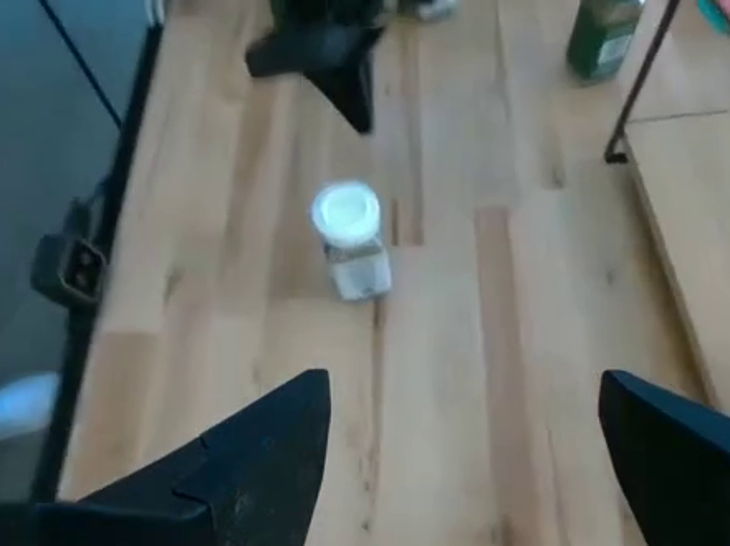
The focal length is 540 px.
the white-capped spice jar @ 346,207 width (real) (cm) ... 4
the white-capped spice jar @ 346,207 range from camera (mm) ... 352
